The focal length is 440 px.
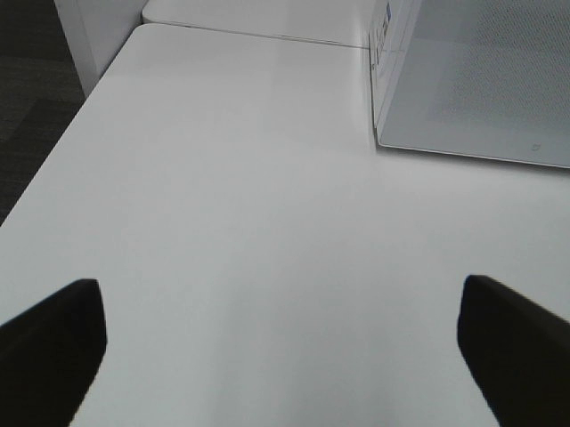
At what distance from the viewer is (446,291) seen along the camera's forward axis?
406mm

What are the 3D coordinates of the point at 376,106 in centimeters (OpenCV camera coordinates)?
(11.2, -10.6, 53.0)

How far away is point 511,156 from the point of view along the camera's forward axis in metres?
0.51

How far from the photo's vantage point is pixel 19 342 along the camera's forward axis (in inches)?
3.35

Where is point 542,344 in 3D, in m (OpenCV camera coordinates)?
(0.051, 0.030, 0.088)

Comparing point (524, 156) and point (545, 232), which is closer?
point (545, 232)

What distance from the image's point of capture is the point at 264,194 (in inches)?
18.63

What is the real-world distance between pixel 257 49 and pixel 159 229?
354 millimetres

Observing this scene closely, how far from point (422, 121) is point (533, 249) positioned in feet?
0.56

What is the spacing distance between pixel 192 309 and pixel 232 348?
50 millimetres

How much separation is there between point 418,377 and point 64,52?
195.3cm

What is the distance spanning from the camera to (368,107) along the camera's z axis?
22.97 inches

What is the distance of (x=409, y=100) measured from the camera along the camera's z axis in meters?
0.46

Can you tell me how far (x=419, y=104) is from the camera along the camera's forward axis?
0.46m

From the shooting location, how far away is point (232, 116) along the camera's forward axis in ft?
1.84

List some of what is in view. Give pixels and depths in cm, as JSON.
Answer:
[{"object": "dark floor", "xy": [27, 107], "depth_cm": 160.4}]

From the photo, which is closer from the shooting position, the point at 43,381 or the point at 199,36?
the point at 43,381

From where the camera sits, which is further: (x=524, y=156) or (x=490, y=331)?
(x=524, y=156)
